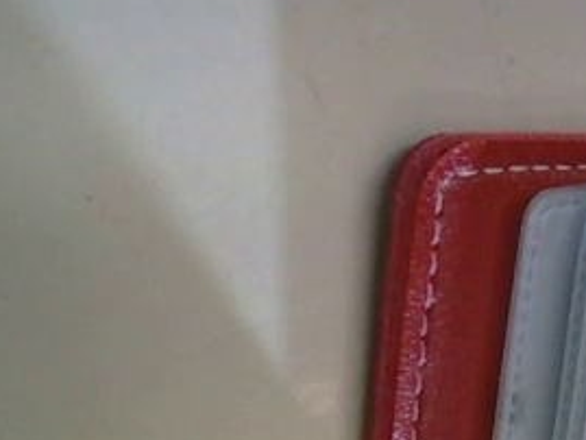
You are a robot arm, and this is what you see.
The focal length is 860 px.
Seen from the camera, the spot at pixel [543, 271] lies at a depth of 8.3 centimetres.
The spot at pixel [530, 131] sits 8.4 centimetres from the camera.
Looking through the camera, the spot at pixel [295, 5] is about 6.8 centimetres away.
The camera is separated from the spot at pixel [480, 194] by 7.9 centimetres.
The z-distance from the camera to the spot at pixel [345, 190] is 7.4 centimetres.
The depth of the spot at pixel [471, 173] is 7.8 centimetres.
